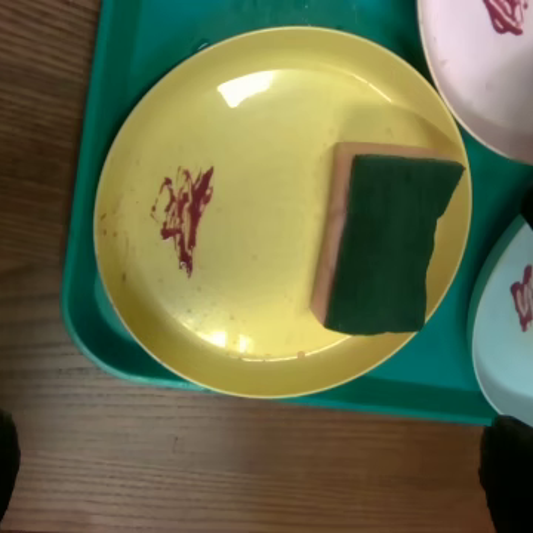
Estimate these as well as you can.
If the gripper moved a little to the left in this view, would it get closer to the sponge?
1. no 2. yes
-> 1.
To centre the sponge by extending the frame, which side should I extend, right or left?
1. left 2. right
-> 2.
